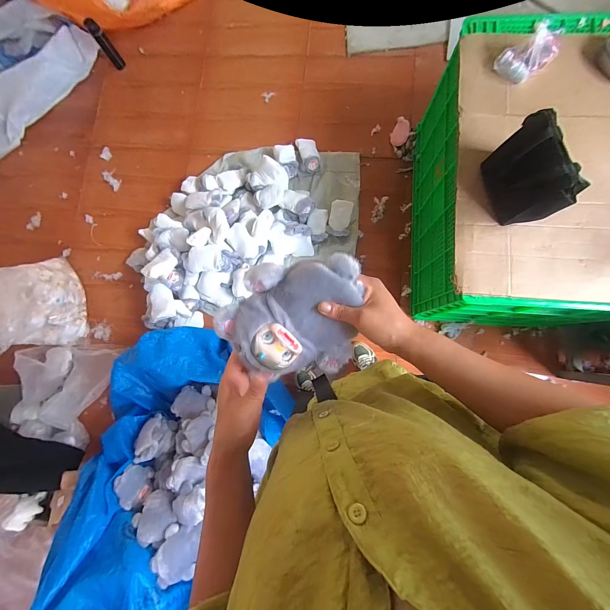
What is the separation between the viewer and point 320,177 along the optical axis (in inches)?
58.95

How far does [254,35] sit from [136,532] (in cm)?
246.9

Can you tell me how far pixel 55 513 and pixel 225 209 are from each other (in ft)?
5.654

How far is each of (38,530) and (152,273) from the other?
1512 millimetres

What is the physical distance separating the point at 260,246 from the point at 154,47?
1.391 meters

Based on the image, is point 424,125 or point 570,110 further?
point 424,125

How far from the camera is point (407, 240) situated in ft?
4.636

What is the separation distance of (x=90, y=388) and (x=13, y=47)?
1.985 metres

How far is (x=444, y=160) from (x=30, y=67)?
2139 millimetres

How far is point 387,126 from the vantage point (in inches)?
58.36

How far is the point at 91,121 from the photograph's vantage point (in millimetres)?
1624

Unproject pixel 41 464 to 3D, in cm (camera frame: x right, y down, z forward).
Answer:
(-134.3, 81.6, 145.1)

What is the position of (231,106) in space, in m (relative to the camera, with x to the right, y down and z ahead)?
(-0.412, -1.117, 1.597)

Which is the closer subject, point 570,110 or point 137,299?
point 570,110

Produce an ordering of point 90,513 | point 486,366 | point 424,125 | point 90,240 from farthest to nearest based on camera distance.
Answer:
point 90,240, point 424,125, point 90,513, point 486,366

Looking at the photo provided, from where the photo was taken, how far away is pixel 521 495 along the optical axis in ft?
0.629

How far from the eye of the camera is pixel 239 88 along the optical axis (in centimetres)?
160.2

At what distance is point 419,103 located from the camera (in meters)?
1.451

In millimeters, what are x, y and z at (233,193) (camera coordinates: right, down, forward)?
(-372, -578, 1471)

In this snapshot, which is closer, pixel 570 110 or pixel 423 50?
pixel 570 110

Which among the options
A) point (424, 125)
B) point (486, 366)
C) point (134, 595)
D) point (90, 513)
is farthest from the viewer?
point (424, 125)

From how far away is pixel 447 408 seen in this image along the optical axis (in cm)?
35.3

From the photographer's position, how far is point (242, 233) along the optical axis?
130.5cm
